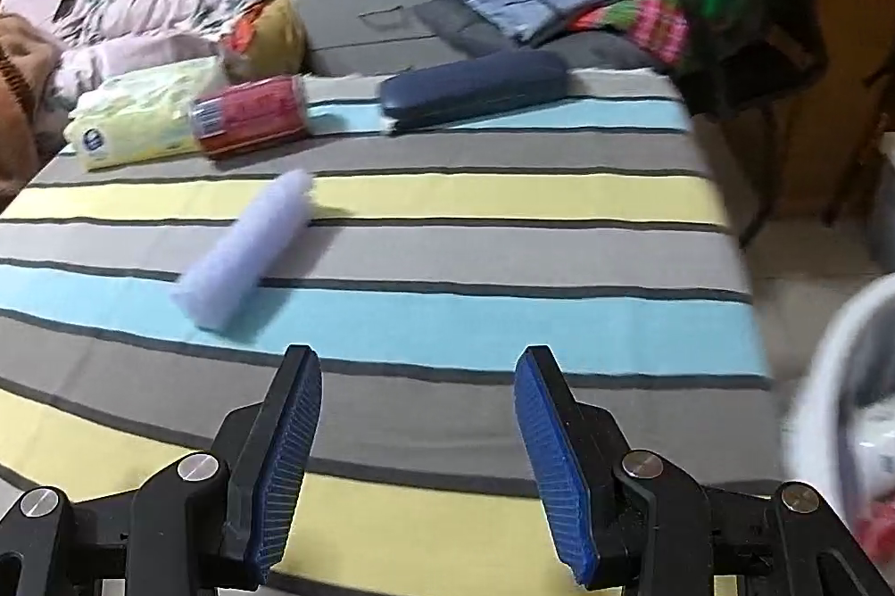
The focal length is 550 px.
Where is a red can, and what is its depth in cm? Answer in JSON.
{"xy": [251, 114], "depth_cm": 37.7}
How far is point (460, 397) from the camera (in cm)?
21.7
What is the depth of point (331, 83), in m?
0.46
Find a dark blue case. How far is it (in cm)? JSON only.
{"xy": [470, 90], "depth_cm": 38.4}
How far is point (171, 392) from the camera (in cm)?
23.8
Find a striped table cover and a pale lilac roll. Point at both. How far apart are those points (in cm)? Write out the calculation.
Striped table cover: pixel (497, 260), depth ≈ 27.6 cm
Pale lilac roll: pixel (243, 260), depth ≈ 27.5 cm
Offset in the image plane ≈ 13.0 cm
Depth offset = 27.6 - 27.5 = 0.1 cm
Distance = √(offset in the image plane² + depth offset²) = √(13.0² + 0.1²) = 13.0 cm
